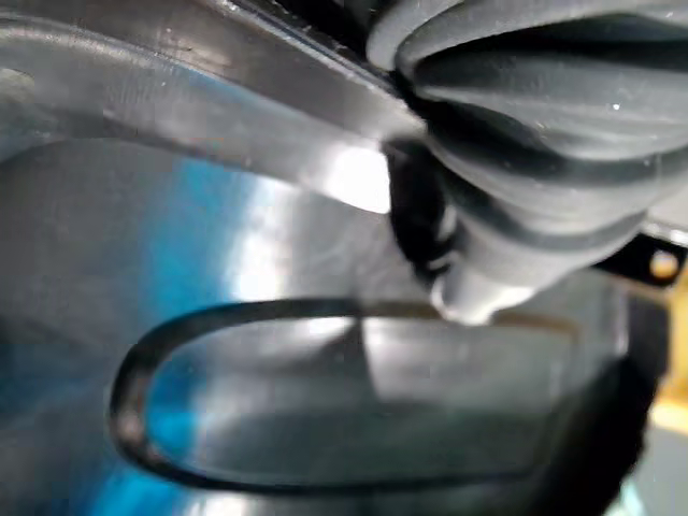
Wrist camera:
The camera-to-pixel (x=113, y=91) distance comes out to 0.075 m.
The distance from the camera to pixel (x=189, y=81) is 0.076 m.
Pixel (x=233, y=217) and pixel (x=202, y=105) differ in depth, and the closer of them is pixel (x=202, y=105).
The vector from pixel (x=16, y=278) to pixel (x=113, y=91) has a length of 0.072 m.
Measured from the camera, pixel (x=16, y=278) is 0.101 m away.
